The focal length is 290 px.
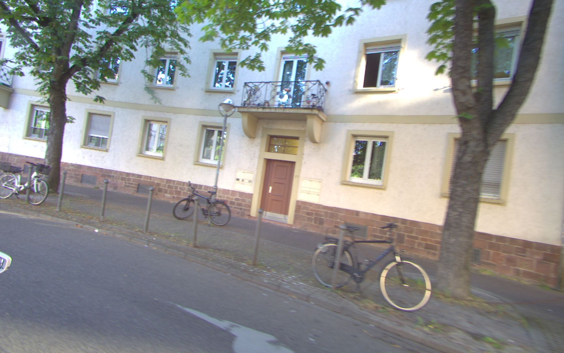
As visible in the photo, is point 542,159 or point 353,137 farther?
point 353,137

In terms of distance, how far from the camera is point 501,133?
187 inches

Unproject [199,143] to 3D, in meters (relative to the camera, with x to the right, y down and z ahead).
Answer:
(-3.55, -1.66, 12.26)

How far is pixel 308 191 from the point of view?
1031cm

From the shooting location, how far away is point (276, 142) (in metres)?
12.0

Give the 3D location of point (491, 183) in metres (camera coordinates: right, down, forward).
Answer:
(5.54, -0.04, 7.70)

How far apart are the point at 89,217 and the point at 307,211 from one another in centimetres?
649

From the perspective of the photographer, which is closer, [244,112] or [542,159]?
[542,159]

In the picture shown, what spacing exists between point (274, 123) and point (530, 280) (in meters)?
8.74

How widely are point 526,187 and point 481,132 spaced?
12.6 ft

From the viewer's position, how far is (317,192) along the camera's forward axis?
10156 mm

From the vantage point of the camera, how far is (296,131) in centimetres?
1068

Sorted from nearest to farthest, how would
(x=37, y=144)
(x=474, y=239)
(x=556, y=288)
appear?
(x=474, y=239)
(x=556, y=288)
(x=37, y=144)

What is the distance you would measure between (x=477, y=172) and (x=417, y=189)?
384 centimetres

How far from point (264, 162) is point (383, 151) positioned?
4.36 meters

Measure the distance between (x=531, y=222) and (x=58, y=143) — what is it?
14258 mm

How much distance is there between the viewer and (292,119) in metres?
10.7

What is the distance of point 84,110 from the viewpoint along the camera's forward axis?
13.7m

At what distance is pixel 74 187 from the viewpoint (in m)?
13.0

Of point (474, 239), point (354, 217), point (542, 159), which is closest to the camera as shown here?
point (474, 239)

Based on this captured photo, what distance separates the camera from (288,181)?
10.9 m

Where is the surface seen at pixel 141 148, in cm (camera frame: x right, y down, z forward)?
(-642, -155, 1314)
